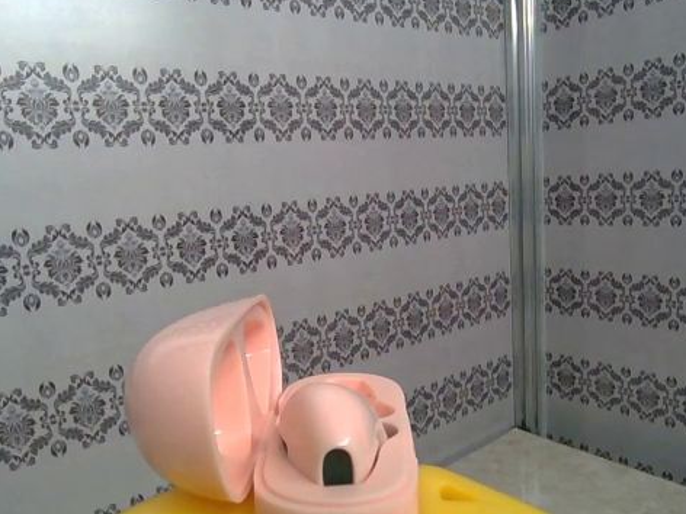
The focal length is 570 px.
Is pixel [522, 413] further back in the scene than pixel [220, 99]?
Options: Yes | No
Yes
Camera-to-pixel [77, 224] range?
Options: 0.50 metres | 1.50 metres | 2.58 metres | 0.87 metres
0.50 metres
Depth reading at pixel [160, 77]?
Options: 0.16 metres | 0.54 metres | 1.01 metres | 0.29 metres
0.54 metres
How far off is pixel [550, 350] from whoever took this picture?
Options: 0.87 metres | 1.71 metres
0.87 metres
